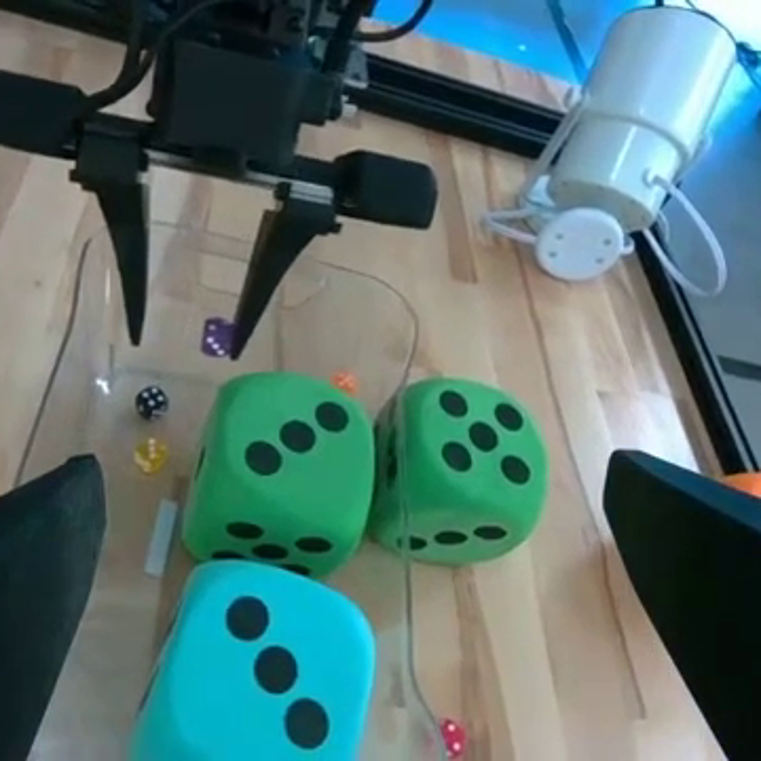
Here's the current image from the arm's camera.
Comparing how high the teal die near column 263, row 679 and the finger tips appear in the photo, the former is lower.
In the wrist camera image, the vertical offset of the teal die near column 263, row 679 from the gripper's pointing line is 13.6 centimetres down.
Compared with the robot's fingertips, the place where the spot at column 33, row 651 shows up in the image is lower.
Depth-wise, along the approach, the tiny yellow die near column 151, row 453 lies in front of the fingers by 24.8 centimetres.
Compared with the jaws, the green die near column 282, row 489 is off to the left.
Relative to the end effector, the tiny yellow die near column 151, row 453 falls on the left.
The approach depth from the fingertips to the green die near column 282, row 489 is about 16.9 centimetres.
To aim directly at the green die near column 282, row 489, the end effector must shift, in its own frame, down.
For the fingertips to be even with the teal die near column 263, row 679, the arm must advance 10.3 centimetres.
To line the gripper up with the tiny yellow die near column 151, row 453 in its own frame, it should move 9.8 centimetres left and 11.7 centimetres down.
